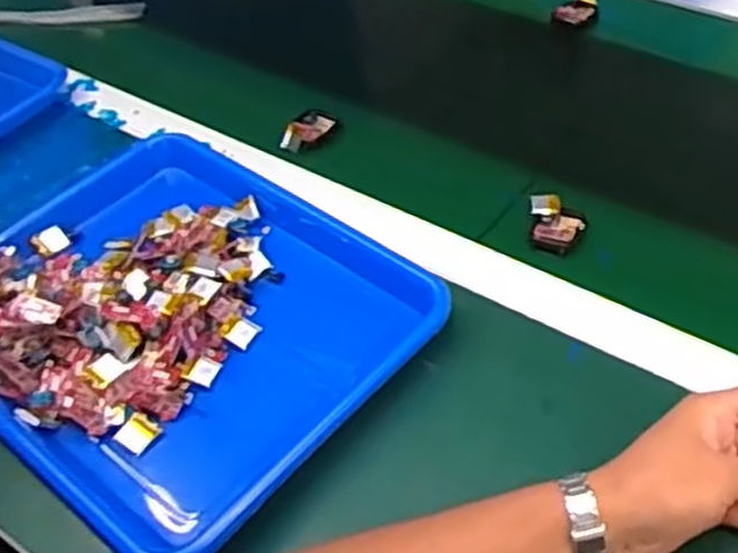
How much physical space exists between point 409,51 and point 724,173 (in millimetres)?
1158

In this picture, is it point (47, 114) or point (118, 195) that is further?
point (47, 114)

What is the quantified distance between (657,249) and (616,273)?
0.035m

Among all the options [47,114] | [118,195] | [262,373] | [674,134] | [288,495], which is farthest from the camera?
[674,134]

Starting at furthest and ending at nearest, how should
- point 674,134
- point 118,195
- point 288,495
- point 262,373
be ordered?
point 674,134 > point 118,195 > point 262,373 > point 288,495

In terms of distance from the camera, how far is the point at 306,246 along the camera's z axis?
0.653m

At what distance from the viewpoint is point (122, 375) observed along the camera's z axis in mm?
578

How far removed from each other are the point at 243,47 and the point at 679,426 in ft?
5.643

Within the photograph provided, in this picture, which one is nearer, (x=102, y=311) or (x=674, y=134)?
(x=102, y=311)

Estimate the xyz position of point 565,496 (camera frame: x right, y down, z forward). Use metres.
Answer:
(0.100, 0.112, 0.412)

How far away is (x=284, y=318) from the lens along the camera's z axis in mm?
608

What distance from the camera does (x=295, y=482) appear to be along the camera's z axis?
52.6 cm

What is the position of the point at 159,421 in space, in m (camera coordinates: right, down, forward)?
(-0.126, 0.091, 0.558)

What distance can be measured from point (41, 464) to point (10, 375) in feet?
0.259

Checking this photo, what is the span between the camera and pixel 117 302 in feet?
1.966

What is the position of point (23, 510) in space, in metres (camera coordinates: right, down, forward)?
(-0.218, 0.152, 0.594)

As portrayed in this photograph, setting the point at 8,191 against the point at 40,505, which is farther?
the point at 8,191

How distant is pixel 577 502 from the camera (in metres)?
0.409

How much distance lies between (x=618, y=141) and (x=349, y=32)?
3.332 ft

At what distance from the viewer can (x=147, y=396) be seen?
56.5 centimetres

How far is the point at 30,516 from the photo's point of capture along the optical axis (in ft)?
1.939

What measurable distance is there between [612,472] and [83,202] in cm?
48.2

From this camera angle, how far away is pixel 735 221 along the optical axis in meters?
1.294
